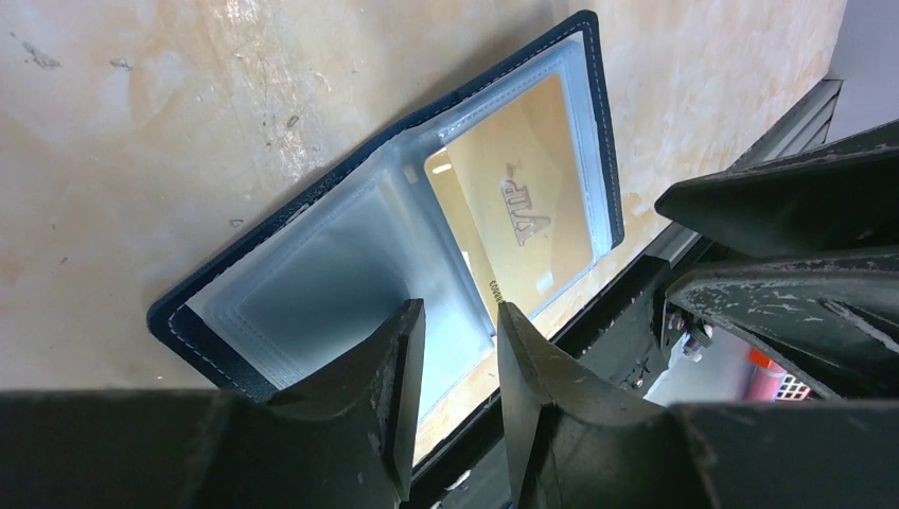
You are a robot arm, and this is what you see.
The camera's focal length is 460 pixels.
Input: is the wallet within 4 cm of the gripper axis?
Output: yes
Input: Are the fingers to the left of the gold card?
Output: yes
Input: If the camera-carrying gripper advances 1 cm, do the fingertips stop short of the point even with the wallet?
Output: yes
